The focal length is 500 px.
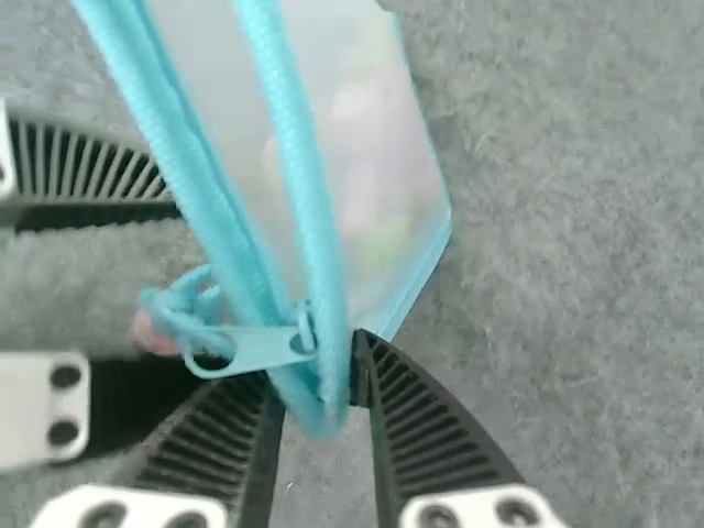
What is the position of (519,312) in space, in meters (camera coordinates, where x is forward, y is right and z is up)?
(0.283, 0.098, -0.031)

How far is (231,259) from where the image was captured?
0.101m

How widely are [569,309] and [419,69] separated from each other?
16.5 centimetres

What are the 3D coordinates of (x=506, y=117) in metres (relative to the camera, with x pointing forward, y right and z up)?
(0.299, 0.096, 0.084)

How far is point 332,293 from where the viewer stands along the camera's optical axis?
0.374 feet

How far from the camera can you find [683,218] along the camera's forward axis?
301 millimetres

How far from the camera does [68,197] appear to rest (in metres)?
0.131

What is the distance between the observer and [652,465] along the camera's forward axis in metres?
0.279

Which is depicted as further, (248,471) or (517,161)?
(517,161)

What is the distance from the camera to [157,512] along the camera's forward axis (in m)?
0.073

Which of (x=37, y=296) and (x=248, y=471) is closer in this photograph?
(x=248, y=471)

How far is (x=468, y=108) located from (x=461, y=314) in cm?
12.2

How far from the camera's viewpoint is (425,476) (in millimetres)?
84

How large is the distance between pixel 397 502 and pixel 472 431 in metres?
0.021

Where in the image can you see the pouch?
(353, 198)

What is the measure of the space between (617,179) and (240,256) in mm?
274

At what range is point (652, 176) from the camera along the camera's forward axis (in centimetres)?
30.3

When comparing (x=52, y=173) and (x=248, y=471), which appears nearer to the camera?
(x=248, y=471)
